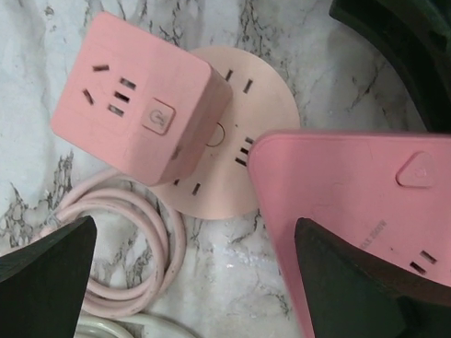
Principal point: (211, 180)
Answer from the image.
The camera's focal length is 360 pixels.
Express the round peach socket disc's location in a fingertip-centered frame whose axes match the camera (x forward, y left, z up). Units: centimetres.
(6.4, -1.2, 1.2)
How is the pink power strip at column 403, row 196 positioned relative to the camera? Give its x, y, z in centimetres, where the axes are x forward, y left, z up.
(14.9, -8.0, -0.7)
